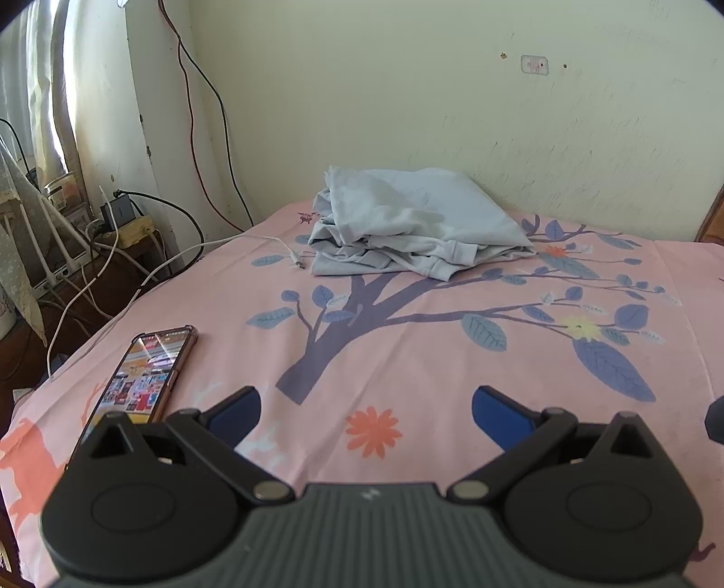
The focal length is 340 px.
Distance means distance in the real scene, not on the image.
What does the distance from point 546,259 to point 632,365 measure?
16.1 cm

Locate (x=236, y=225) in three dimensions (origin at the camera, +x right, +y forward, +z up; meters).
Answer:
(-0.268, 0.636, 0.175)

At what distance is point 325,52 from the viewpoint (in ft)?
1.246

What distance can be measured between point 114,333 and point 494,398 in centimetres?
36.6

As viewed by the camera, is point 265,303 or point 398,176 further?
point 398,176

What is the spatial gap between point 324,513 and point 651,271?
0.377 meters

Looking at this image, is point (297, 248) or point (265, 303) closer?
point (265, 303)

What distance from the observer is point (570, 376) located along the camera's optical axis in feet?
0.588

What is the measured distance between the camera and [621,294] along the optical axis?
0.783 ft

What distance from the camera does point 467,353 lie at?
211 millimetres

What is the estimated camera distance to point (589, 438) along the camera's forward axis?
75mm

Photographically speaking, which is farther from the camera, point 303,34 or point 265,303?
point 303,34

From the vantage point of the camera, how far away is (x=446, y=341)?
0.733 ft

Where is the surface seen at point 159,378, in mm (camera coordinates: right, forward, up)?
(-156, 214, -50)

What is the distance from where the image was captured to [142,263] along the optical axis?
0.517 m

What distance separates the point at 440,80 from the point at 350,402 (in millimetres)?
396

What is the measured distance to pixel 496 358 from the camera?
20.4 cm

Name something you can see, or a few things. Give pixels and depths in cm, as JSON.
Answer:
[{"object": "wall", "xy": [453, 113], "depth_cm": 37.2}, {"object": "pink sheet", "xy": [407, 353], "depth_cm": 22.0}]
